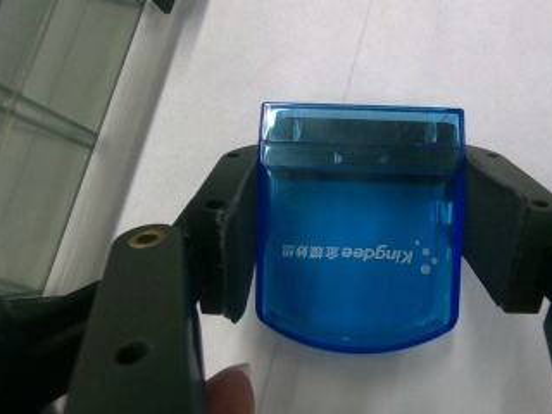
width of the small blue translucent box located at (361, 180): 0.046 m
